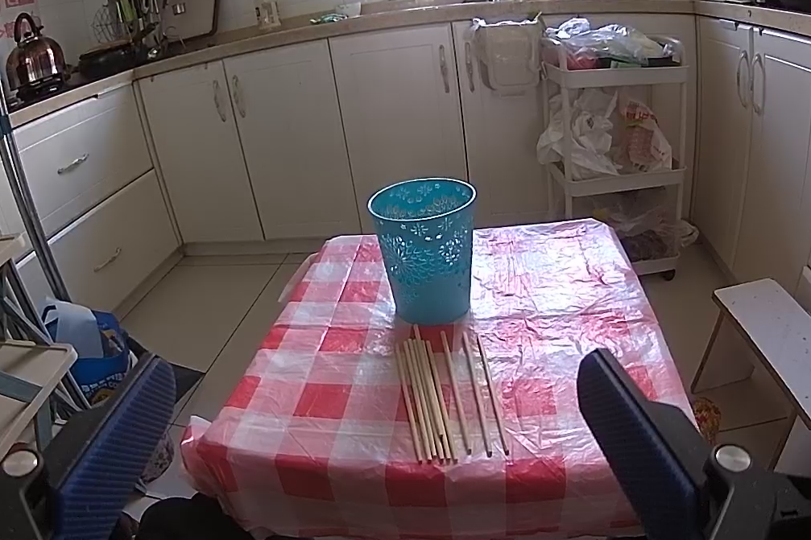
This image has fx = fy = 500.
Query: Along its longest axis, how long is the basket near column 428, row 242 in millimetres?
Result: 196
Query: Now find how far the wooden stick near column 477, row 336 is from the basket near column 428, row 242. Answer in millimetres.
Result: 136
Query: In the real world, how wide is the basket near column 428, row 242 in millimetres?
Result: 110
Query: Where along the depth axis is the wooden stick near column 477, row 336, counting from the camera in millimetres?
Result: 591
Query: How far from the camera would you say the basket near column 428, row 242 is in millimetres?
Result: 571
